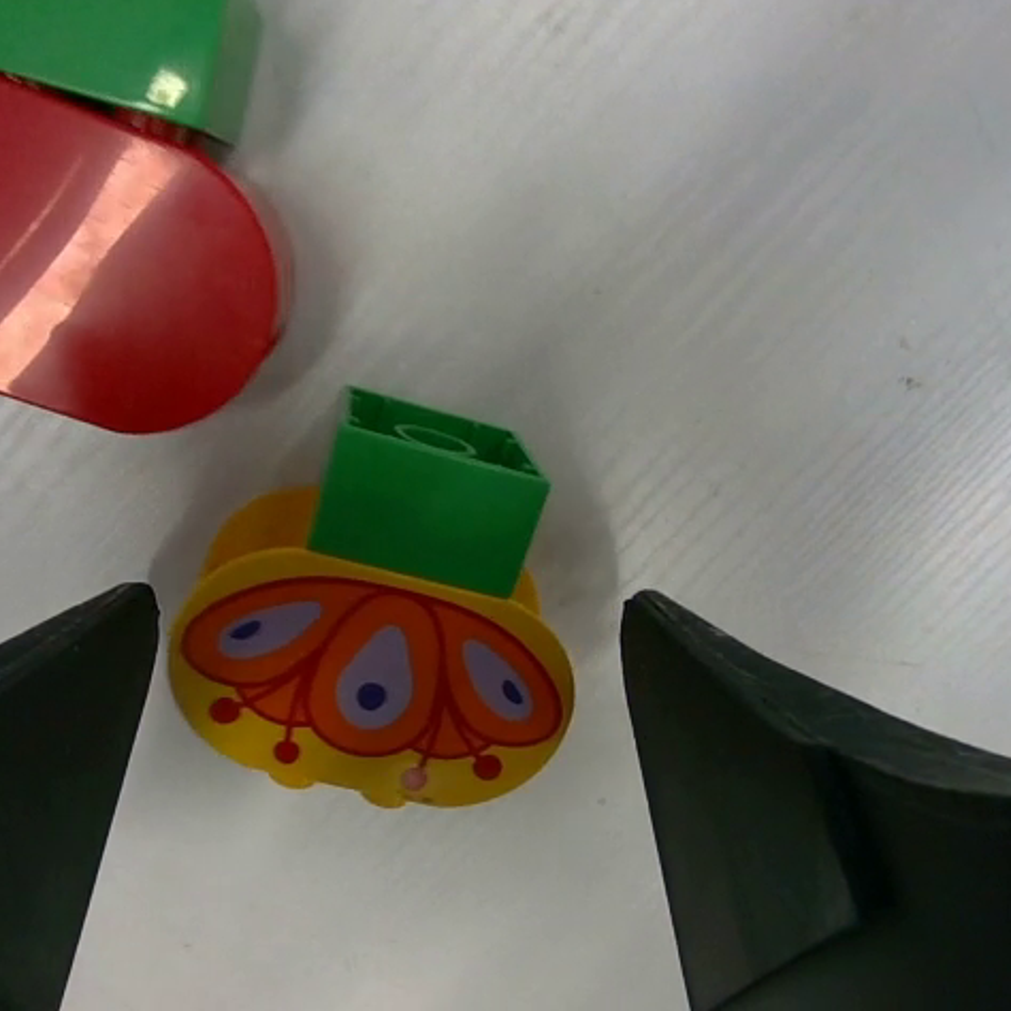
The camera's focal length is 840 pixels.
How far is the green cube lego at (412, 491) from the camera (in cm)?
11.9
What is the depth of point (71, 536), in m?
0.149
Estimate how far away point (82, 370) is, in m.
0.109
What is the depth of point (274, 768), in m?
0.131
